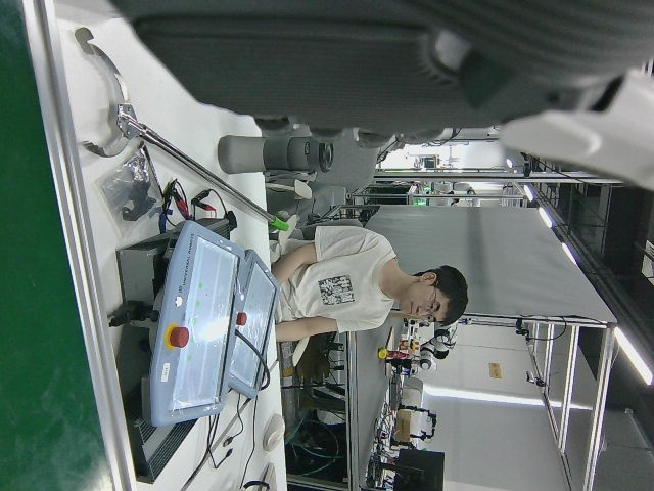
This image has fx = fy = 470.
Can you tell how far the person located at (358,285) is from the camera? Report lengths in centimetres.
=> Around 163.3 cm.
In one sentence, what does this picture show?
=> It shows a sideways view of a workshop or lab, with a person in a light T-shirt behind a white table that holds control tablets, cables and a long-handled grabbing tool.
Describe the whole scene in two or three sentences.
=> The photo, turned on its side, shows a white table holding two blue-framed control tablets with red buttons, a long-handled grabbing tool, cables and a grey cylindrical object. Behind the table is a person with dark hair and glasses, wearing a light T-shirt with a dark printed square. The background is a large workshop-like room with metal frames, equipment and bright strip lights, and part of a dark grey device fills the top of the view.
